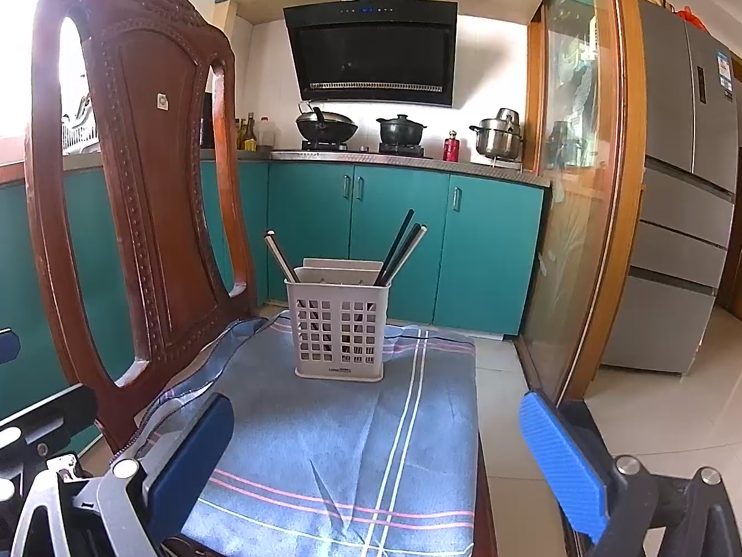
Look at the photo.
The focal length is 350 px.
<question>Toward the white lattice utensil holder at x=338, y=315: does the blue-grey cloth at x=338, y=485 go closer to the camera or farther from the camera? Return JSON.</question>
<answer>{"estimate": "farther"}</answer>
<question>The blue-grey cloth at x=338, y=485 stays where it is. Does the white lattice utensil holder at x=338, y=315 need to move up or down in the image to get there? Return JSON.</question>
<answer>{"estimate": "down"}</answer>
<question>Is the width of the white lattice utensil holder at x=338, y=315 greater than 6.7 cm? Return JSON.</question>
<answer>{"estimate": true}</answer>
